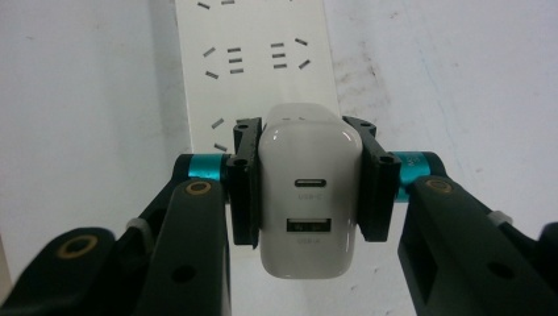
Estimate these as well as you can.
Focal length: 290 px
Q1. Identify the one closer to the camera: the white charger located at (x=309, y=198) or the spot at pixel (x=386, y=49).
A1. The white charger located at (x=309, y=198).

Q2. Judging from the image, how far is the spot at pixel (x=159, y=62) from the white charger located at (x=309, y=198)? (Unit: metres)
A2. 0.151 m.

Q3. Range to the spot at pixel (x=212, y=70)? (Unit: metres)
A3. 0.162 m.

